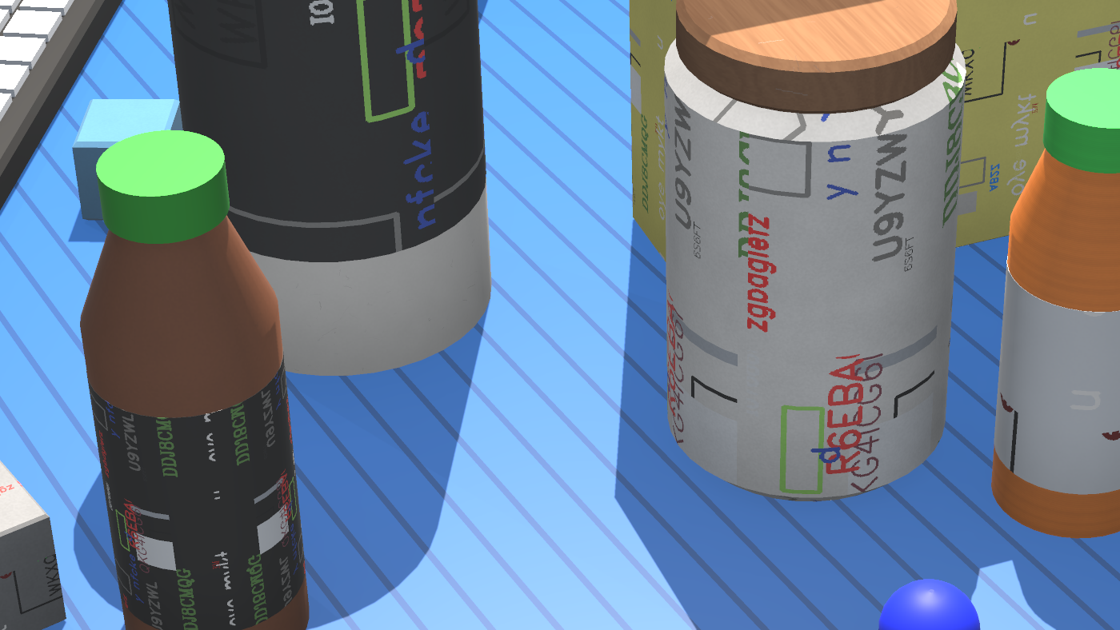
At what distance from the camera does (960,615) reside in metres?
0.707

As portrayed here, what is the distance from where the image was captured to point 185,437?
684 millimetres

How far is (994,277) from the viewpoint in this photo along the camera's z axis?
2.853ft

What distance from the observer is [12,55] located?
96.8 centimetres

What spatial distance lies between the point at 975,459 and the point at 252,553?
0.693 feet

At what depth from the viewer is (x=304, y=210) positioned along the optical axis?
0.805 meters

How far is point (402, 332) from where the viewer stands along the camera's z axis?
83.3 centimetres

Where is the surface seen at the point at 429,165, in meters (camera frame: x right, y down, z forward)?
(-0.037, -0.043, 0.809)

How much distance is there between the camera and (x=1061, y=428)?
0.746 meters

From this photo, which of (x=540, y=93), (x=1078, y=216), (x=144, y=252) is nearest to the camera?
(x=144, y=252)

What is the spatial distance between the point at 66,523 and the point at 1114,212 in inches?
11.61

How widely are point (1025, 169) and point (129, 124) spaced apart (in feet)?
0.922

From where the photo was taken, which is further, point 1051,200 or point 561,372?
point 561,372

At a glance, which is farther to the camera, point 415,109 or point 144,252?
point 415,109

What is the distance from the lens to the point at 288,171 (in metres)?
0.798

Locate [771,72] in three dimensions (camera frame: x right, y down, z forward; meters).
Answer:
(0.052, -0.060, 0.705)

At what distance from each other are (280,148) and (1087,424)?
23.4 cm
